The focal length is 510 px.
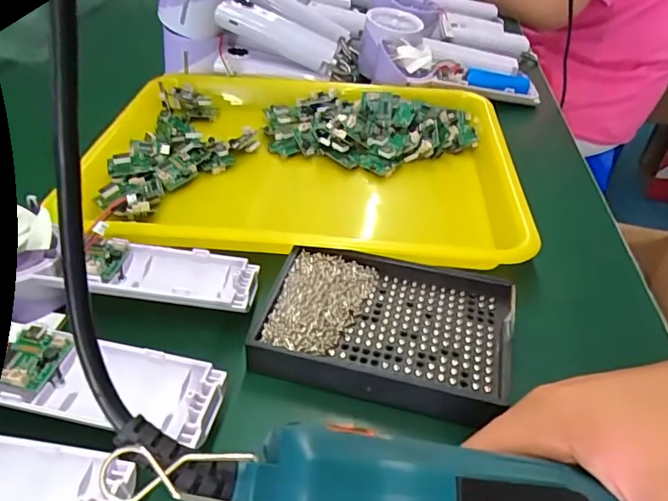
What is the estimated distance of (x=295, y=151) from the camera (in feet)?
1.431

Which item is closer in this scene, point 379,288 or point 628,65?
point 379,288

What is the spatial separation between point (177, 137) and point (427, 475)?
36.7 cm

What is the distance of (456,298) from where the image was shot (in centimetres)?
30.6

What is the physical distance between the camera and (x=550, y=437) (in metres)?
0.181

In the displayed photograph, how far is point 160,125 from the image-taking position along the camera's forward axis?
43.3 cm

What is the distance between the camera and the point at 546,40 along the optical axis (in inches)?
30.73

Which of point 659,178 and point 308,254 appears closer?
point 308,254

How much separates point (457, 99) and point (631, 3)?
0.495m

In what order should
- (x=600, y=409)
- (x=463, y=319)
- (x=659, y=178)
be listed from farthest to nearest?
1. (x=659, y=178)
2. (x=463, y=319)
3. (x=600, y=409)

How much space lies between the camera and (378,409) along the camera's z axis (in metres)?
0.263

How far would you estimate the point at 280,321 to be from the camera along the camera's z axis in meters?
0.281

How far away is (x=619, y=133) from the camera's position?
922 mm

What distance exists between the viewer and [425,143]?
42.1 cm

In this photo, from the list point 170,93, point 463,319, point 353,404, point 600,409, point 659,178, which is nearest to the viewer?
point 600,409

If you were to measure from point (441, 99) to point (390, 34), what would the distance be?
0.091m

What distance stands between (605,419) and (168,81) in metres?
0.445

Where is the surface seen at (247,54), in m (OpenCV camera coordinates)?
(-0.086, -0.194, 0.502)

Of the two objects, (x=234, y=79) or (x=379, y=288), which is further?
(x=234, y=79)

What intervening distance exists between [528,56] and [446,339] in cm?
47.0

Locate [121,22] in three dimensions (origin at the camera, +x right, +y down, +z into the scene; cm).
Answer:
(-34.0, -36.4, 80.7)

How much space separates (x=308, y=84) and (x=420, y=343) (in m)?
0.307

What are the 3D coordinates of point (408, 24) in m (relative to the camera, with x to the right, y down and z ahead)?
(0.078, -0.237, 0.529)
